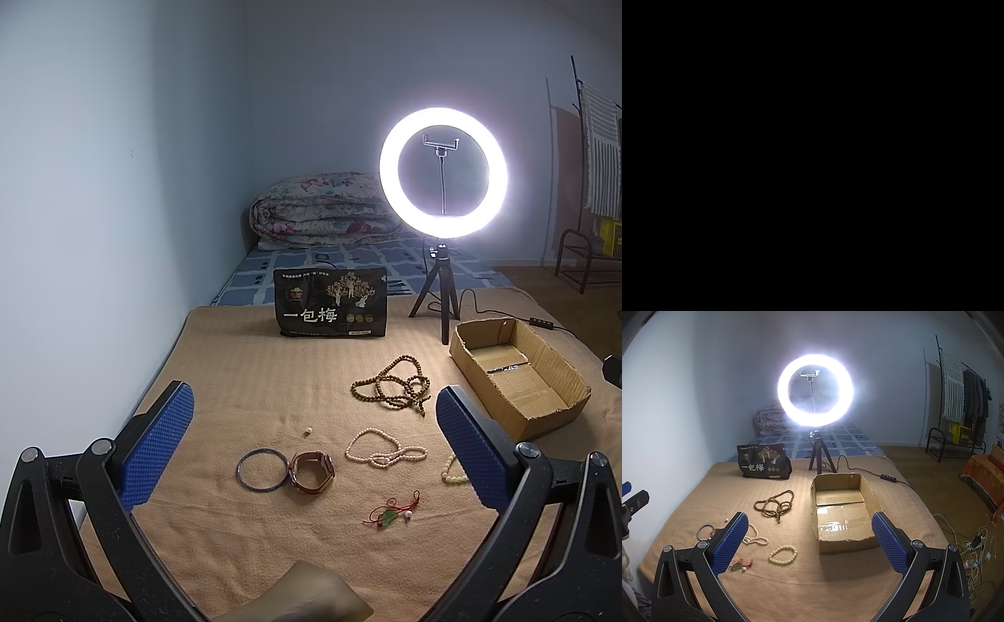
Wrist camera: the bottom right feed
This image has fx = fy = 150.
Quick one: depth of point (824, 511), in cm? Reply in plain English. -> Measured from the camera, point (824, 511) is 41.8 centimeters away.
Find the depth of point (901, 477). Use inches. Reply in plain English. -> The z-distance from the camera to point (901, 477) is 22.1 inches.
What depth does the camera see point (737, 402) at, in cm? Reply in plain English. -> Point (737, 402) lies at roughly 95.6 centimeters from the camera.
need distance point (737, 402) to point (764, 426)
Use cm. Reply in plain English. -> As the crow flies, point (737, 402) to point (764, 426) is 36.4 centimeters.
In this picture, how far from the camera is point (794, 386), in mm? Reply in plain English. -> Along the camera's viewing axis, point (794, 386) is 459 millimeters out.
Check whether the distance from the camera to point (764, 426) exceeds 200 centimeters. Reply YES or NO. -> NO
